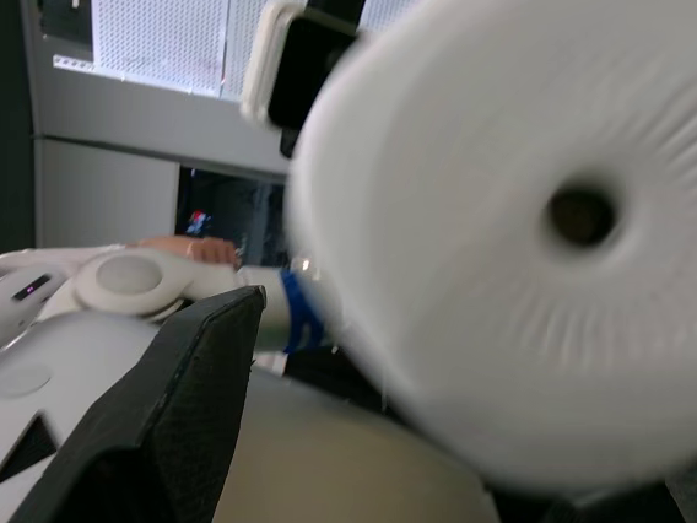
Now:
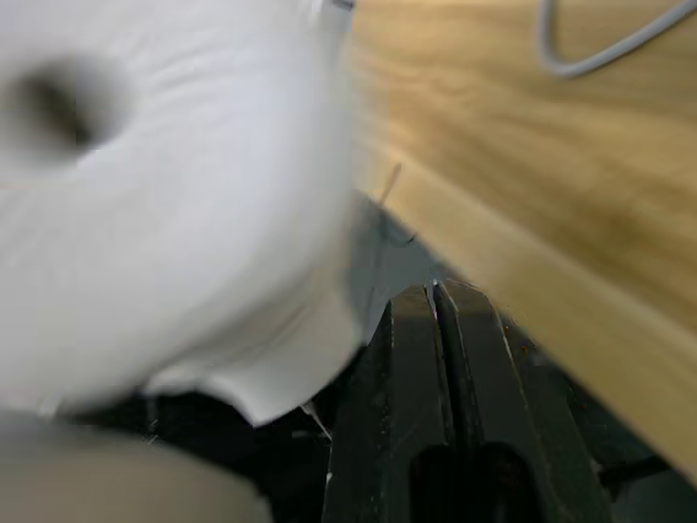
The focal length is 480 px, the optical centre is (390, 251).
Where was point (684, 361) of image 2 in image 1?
out of view
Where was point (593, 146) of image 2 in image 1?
out of view
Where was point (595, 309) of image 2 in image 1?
out of view
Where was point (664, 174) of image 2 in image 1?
out of view
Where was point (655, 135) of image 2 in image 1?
out of view
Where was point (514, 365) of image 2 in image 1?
on the gripper
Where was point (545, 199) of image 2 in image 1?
out of view
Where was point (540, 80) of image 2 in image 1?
out of view
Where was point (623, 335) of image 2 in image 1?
out of view
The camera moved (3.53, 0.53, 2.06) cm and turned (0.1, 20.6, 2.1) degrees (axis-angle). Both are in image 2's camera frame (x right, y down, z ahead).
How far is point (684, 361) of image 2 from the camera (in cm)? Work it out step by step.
Same point in image 1: out of view, so can't triangulate
Depth ~ 20.7 cm
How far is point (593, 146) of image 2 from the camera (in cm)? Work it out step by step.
Same point in image 1: out of view, so can't triangulate
Depth ~ 26.4 cm
